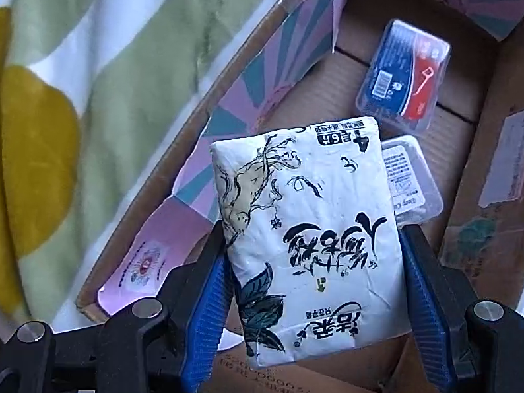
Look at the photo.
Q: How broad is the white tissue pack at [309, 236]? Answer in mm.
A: roughly 45 millimeters
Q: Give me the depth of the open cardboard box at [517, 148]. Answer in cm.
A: roughly 23.0 centimeters
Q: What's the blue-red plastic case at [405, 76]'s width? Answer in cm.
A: roughly 5.2 centimeters
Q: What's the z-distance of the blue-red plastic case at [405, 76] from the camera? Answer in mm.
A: roughly 273 millimeters
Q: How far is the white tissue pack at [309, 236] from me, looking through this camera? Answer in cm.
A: roughly 10.2 centimeters
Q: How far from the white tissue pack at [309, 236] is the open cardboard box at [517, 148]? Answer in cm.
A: roughly 18.2 centimeters
